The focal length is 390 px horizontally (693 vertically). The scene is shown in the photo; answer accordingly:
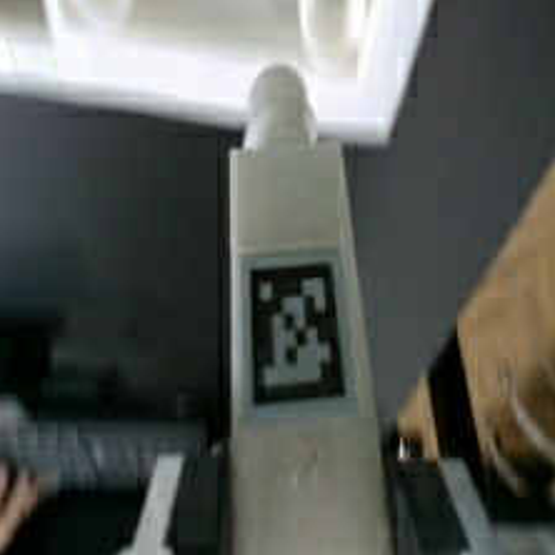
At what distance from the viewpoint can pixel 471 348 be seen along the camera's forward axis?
6.160ft

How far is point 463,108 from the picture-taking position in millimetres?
273

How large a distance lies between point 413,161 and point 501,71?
6.5cm

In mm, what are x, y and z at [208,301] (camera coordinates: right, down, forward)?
(-69, 13, 394)

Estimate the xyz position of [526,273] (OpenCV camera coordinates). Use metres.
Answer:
(0.991, -0.008, 1.570)

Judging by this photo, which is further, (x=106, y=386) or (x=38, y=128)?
(x=106, y=386)

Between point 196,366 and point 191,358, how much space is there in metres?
0.014

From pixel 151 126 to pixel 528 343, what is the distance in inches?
80.81

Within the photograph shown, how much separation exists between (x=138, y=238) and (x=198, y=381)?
17.7 centimetres

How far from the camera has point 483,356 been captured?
1918 millimetres

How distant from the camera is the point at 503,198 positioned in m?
0.323

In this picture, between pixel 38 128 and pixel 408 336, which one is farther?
pixel 408 336

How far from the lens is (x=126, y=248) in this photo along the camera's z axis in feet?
1.138

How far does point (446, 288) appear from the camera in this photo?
39.1cm

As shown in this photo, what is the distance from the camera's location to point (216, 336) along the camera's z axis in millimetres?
432

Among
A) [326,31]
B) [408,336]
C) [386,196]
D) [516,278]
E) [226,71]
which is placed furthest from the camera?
[516,278]

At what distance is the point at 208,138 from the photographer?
283 mm

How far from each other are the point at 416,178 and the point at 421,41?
3.02 inches

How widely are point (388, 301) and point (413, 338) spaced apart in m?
0.064

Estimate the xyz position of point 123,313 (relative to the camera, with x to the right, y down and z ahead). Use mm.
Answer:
(-156, 21, 403)

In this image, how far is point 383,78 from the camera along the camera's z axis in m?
0.227

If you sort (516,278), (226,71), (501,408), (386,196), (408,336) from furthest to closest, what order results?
(501,408) → (516,278) → (408,336) → (386,196) → (226,71)

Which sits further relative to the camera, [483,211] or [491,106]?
[483,211]
